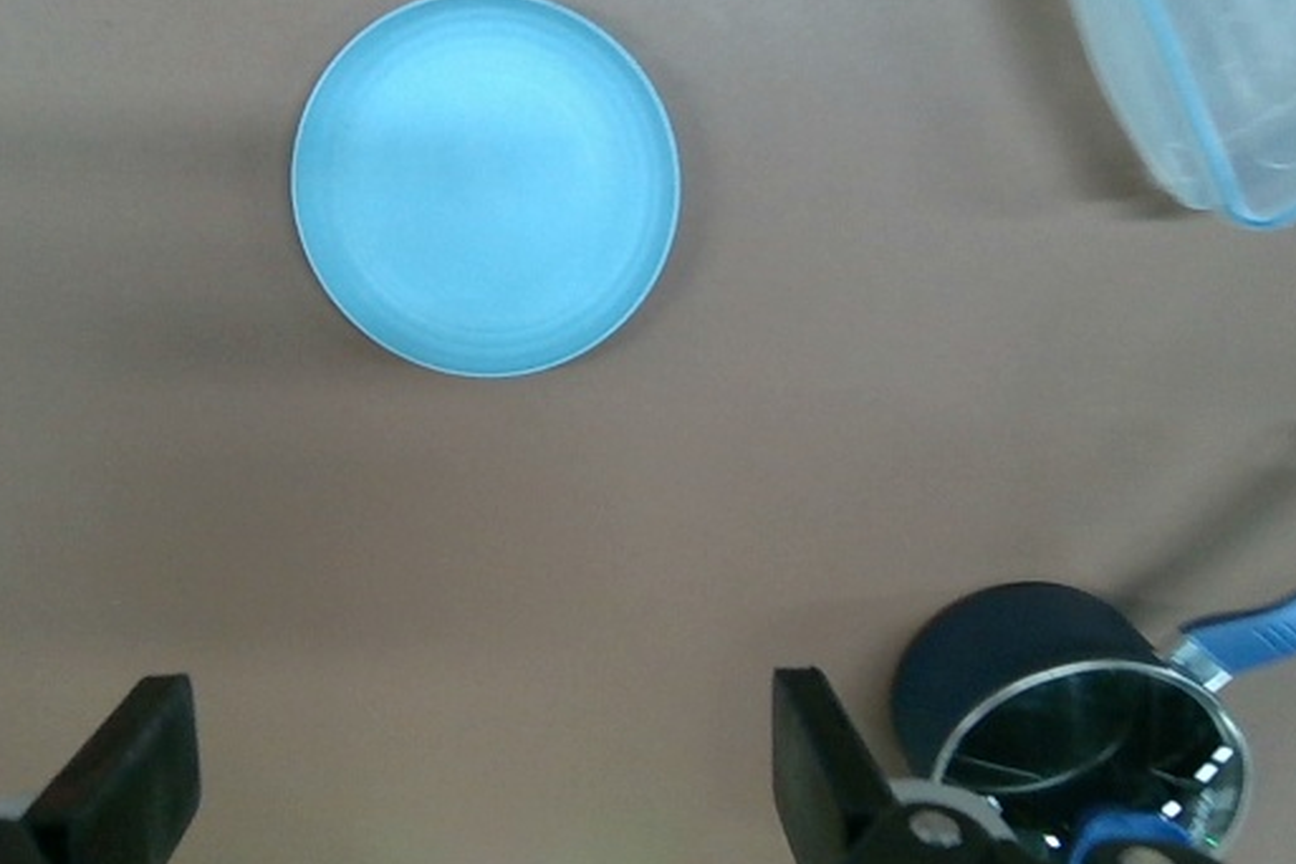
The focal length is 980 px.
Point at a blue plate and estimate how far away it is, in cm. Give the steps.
Pixel: (486, 180)
Opposite edges: (291, 184), (680, 184)
Span in the image = 680 - 291 = 389 px
True span ≈ 20.5 cm
Depth = focal length * true span / span in the image = 980 * 20.5 / 389 = 51.6 cm
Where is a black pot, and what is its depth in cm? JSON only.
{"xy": [1062, 716], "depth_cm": 55.2}
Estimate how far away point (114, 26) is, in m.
0.507
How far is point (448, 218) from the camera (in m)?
0.529
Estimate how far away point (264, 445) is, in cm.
57.1
